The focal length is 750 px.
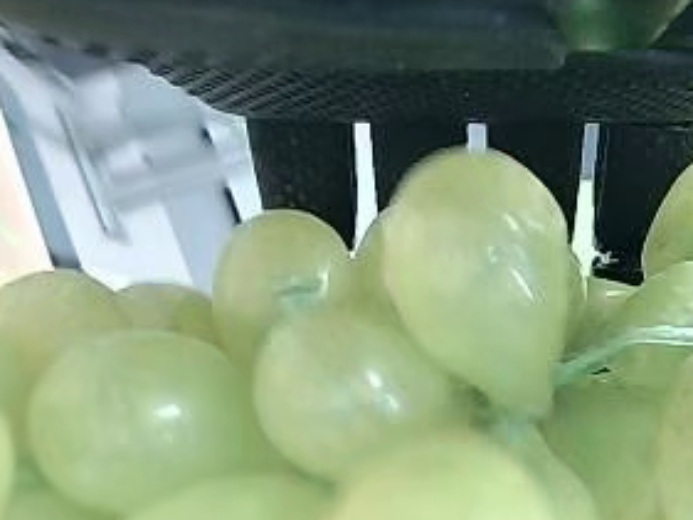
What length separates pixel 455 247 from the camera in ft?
0.262

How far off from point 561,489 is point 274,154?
6.9cm

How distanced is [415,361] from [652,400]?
3.1cm

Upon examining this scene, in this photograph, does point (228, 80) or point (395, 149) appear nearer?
point (228, 80)

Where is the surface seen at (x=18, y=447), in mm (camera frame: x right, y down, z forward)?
(-37, 21, 90)

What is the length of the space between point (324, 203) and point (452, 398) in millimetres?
53

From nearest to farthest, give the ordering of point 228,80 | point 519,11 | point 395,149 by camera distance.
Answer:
point 519,11 < point 228,80 < point 395,149

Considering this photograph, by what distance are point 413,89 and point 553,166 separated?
33 mm

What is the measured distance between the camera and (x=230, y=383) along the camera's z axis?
0.090 metres

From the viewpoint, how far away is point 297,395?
0.081 meters

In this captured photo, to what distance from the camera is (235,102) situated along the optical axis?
0.094 m

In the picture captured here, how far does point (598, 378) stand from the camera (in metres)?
0.088

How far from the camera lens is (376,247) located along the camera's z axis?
0.092 meters

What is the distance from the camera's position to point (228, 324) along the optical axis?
0.100 metres

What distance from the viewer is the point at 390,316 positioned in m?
0.083

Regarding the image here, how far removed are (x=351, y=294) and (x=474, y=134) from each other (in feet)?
0.102

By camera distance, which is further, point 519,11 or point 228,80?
point 228,80

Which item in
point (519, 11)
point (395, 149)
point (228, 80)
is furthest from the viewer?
point (395, 149)

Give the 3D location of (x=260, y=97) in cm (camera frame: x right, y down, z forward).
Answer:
(-0.9, -1.8, 9.0)

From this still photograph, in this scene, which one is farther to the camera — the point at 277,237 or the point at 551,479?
the point at 277,237

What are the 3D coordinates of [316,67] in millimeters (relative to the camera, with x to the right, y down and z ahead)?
(-2, -18, 74)

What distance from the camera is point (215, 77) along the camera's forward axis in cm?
8.5
